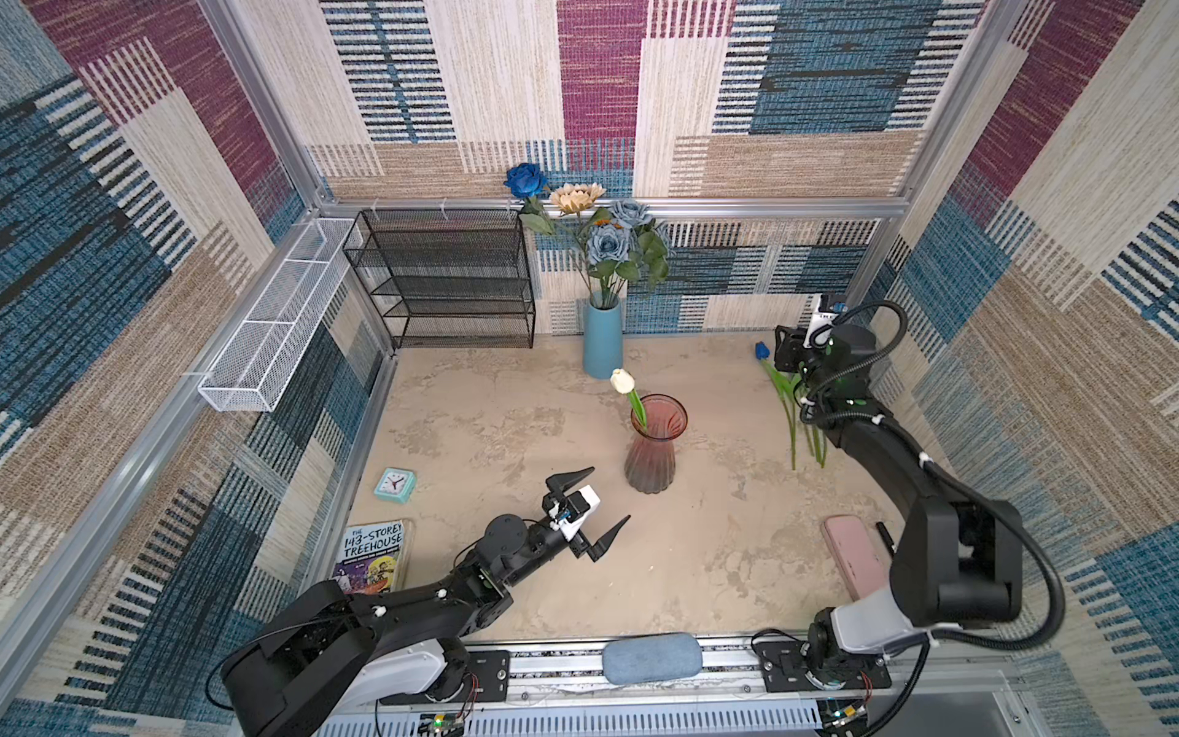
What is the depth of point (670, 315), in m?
1.245
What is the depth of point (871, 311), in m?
1.132
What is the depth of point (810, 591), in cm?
83.3
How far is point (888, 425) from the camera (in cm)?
60.1
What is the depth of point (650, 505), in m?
0.941
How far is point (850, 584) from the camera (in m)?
0.823
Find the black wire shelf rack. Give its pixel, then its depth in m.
(438, 279), 1.129 m
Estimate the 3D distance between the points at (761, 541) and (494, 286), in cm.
83.3
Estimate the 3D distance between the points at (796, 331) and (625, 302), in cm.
49.8
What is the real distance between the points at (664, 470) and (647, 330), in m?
0.432
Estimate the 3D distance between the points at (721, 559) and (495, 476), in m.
0.485
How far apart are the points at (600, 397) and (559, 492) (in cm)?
42.5
